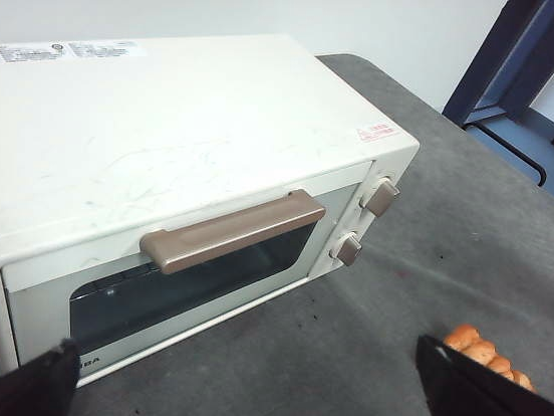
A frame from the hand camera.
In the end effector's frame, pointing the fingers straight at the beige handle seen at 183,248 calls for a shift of 4.0 cm left and 2.7 cm down.
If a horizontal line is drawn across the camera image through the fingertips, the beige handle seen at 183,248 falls above it.
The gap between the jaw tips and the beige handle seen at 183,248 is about 15.2 cm.
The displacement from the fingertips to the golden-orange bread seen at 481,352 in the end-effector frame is 23.9 cm right, 20.3 cm down and 30.0 cm forward.
